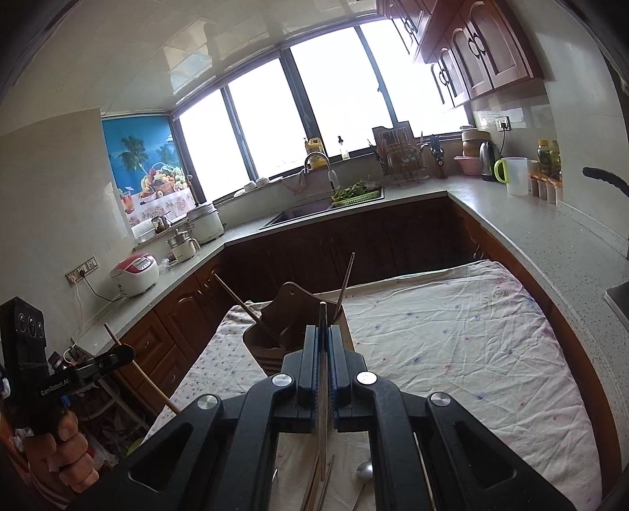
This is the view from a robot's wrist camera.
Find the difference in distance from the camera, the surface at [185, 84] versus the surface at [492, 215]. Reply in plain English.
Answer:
Along the optical axis, the surface at [185, 84] lies beyond the surface at [492, 215] by 0.86m.
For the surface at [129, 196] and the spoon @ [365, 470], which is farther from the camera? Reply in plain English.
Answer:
Measured from the camera, the farther of the surface at [129, 196] and the spoon @ [365, 470] is the surface at [129, 196].
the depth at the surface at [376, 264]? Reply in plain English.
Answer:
The surface at [376, 264] lies at roughly 1.40m from the camera.
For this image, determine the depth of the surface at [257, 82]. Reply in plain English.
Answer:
The surface at [257, 82] appears at a camera distance of 1.64m.
